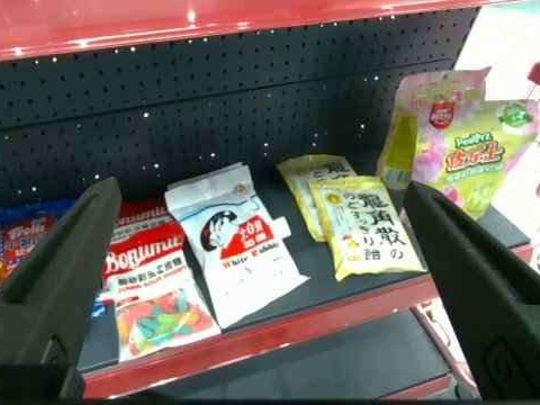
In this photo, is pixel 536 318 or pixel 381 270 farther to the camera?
pixel 381 270

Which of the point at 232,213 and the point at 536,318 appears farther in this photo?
the point at 232,213

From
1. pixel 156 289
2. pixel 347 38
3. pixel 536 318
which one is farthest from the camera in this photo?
pixel 347 38

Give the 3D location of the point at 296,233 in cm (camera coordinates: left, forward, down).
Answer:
(-4.1, 58.8, 4.9)

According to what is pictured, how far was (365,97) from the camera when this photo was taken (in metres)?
0.680

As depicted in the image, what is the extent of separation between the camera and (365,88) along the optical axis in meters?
0.667

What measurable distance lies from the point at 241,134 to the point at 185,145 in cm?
9.8

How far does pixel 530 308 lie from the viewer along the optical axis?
0.271ft

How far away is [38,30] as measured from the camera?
0.510 ft

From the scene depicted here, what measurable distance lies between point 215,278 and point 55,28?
0.383 meters

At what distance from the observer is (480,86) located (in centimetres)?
61.0

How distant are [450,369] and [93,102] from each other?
927 mm

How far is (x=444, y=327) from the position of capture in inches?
35.72

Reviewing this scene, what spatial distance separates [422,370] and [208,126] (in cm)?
73.2

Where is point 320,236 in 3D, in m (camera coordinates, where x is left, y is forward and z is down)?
(-0.077, 0.582, 0.054)

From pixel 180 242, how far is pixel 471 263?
1.436 feet

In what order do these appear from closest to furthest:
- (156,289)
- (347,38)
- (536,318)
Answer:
(536,318) → (156,289) → (347,38)

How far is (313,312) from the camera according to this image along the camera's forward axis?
0.507 m

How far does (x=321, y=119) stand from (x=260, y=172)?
0.474 feet

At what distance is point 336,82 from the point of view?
63.6 centimetres

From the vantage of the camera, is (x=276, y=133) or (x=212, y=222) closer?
(x=212, y=222)

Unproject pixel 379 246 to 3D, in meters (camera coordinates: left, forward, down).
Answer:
(-0.162, 0.560, 0.066)

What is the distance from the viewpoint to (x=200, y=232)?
1.705 feet
